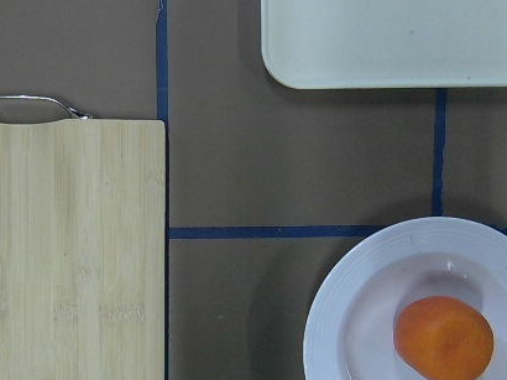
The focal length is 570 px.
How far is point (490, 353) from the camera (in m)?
0.447
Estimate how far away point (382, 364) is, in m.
0.508
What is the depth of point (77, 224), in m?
0.477
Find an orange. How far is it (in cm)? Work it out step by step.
Pixel: (442, 336)
Opposite edges: (420, 374), (466, 305)
Span in the image = sqrt((466 - 420)**2 + (374 - 305)**2) = 83 px
True span ~ 6.6 cm
Distance from the camera = focal length * true span / span in the image = 570 * 6.6 / 83 = 45.3 cm
